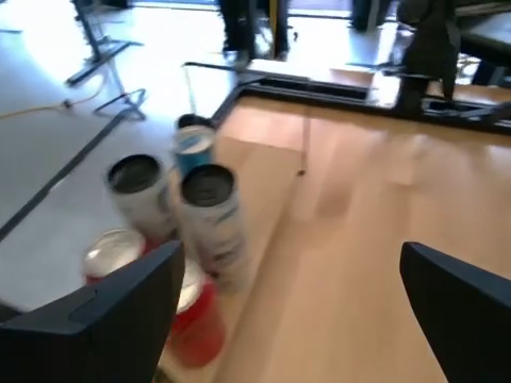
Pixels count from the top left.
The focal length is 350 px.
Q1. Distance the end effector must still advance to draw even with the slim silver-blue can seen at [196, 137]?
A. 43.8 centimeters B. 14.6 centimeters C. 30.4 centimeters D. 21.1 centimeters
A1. C. 30.4 centimeters

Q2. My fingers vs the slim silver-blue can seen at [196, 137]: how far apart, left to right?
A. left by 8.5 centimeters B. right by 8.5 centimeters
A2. A. left by 8.5 centimeters

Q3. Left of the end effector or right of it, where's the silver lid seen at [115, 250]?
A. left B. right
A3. A. left

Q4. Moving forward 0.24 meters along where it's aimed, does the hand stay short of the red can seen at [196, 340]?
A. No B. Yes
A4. A. No

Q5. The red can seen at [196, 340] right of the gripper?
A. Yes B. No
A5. B. No

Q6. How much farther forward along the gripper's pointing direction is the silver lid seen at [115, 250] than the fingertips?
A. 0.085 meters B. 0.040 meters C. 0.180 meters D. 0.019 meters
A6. C. 0.180 meters

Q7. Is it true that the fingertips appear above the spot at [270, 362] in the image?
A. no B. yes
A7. B. yes

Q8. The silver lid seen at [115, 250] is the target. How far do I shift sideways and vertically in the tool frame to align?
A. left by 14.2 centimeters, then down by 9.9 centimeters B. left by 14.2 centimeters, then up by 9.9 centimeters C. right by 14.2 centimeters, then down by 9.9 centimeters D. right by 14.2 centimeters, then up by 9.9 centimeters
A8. A. left by 14.2 centimeters, then down by 9.9 centimeters

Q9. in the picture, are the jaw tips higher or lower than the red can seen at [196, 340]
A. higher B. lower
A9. A. higher

